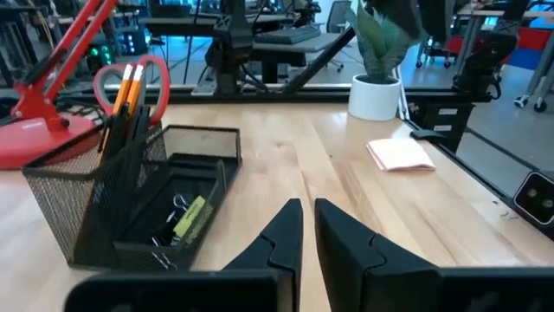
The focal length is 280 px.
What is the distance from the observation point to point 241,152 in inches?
16.96

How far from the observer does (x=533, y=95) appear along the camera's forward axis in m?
3.182

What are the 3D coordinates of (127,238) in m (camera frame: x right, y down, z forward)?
(-0.126, 0.067, 0.232)

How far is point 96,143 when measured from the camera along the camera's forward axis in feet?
0.822

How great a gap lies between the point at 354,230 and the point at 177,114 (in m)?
0.558

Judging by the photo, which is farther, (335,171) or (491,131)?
(491,131)

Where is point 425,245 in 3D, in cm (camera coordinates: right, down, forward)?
(14.2, 8.4, 26.9)

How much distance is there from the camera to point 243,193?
0.340m

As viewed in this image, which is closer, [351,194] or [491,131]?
[351,194]

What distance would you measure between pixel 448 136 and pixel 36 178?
78.9cm

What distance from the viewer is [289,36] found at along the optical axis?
3.482 feet

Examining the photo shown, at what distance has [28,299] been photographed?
214 millimetres

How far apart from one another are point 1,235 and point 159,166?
163 mm

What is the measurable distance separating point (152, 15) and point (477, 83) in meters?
1.194

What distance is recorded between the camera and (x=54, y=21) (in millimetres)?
3579

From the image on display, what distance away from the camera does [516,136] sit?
248.1 centimetres

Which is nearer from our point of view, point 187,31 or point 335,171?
point 335,171

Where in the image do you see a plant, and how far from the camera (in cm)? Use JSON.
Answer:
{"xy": [376, 91], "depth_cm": 52.9}
